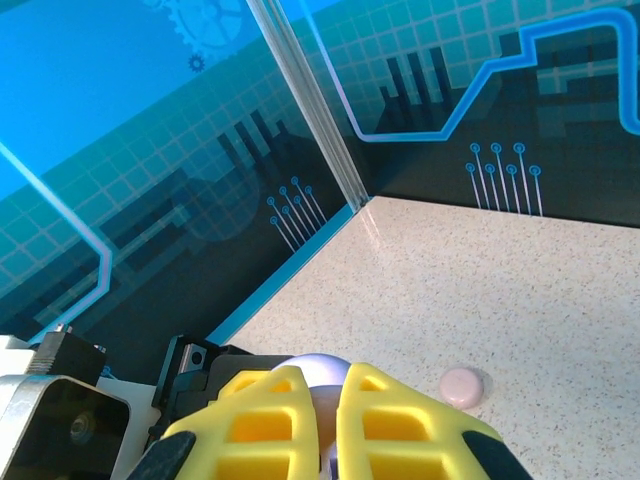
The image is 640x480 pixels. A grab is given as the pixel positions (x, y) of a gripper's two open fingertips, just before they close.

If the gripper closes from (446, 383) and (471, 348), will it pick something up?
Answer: No

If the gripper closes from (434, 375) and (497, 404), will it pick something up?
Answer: Yes

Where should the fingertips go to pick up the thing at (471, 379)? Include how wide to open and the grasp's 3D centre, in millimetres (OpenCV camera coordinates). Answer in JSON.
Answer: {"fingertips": [[434, 399], [490, 380]], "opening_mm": 70, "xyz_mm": [169, 176, 467]}

